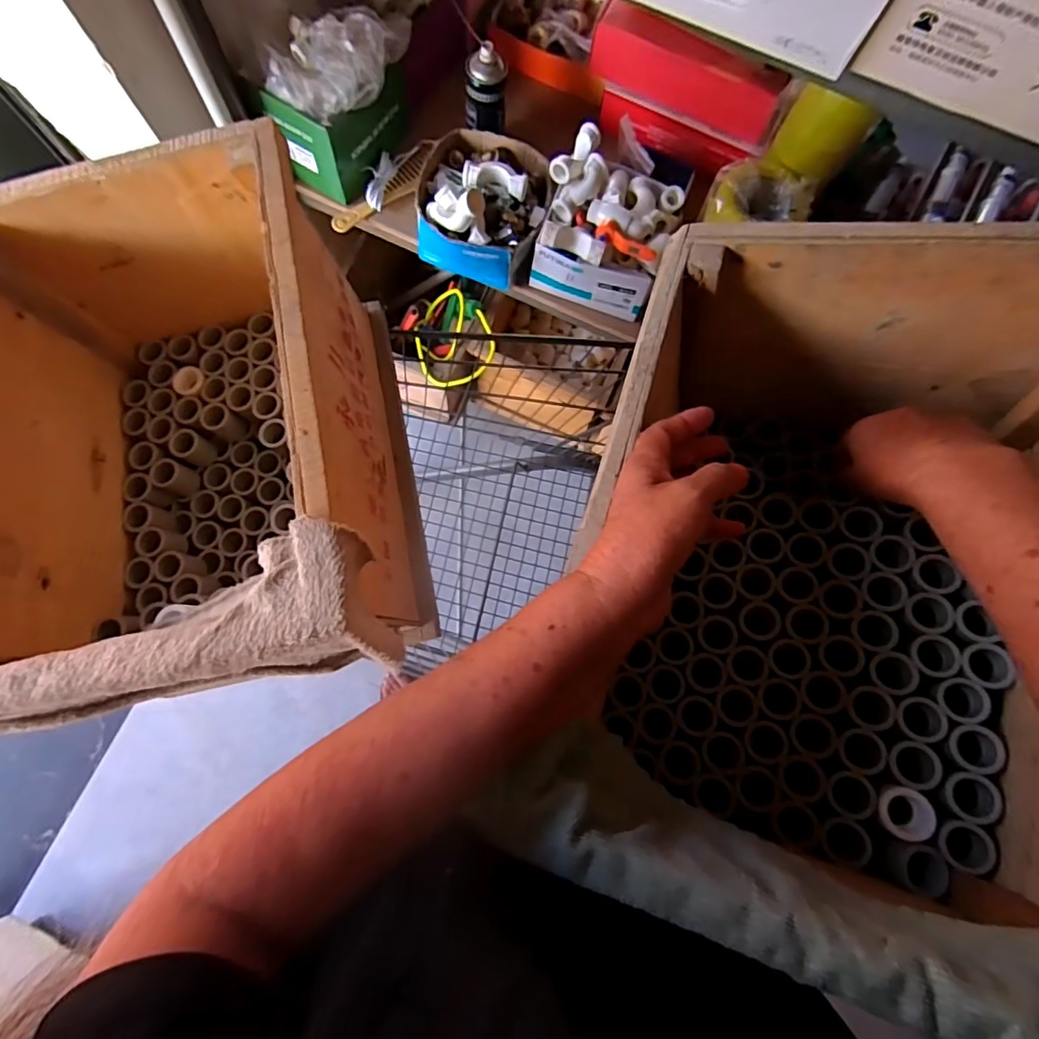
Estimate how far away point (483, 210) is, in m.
0.78
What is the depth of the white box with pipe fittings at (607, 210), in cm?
85.4
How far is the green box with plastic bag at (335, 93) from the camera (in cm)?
83.0
